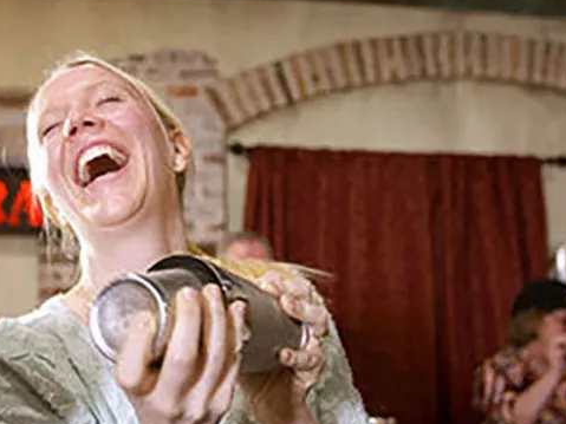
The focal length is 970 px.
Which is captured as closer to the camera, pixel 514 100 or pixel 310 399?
pixel 310 399

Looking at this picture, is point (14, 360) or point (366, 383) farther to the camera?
point (366, 383)

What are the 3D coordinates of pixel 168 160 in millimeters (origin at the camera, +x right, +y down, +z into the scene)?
(-115, -52, 967)

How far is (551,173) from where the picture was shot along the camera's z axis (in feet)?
13.7

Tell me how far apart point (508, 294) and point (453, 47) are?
3.33 ft

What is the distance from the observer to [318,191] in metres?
3.80

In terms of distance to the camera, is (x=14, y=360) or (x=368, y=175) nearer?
(x=14, y=360)

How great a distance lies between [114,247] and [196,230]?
9.18ft

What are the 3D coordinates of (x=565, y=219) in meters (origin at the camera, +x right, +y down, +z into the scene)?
(1.16, 0.03, 4.17)

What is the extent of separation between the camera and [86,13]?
3641mm

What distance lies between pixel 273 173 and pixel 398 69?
0.68 metres

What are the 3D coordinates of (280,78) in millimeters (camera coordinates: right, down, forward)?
(-12, -521, 3829)

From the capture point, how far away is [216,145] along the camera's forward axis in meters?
3.76

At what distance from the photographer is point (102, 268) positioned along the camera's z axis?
92 cm

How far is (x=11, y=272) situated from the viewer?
11.4ft

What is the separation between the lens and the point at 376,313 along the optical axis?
3773mm

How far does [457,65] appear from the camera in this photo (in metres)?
4.04

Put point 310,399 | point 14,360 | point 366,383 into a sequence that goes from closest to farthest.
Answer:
point 14,360 → point 310,399 → point 366,383

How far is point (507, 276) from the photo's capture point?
13.1 ft

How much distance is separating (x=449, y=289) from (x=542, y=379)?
1.36 metres

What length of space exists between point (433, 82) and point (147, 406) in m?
3.60

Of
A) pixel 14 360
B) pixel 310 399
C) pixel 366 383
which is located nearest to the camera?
pixel 14 360

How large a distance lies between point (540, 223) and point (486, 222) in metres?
0.24
